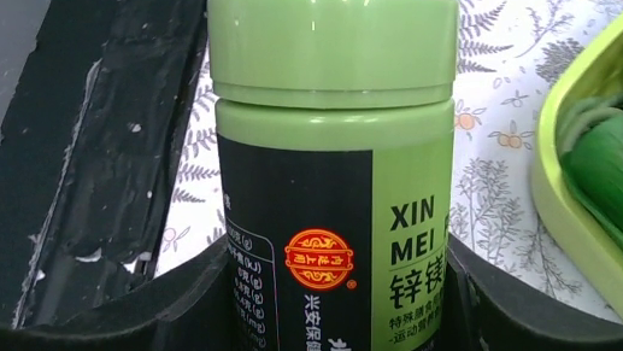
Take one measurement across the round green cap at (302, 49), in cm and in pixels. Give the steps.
Actual size ≈ 4.5 cm
Edge pixels: (210, 49), (456, 49)
Size in the image = 456 - 210 = 246 px
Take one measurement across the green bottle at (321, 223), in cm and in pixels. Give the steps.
Actual size ≈ 4.5 cm
Edge pixels: (227, 223), (447, 223)
Size in the image = 447 - 227 = 220 px
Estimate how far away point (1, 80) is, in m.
0.347
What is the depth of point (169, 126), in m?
0.335
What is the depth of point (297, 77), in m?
0.076
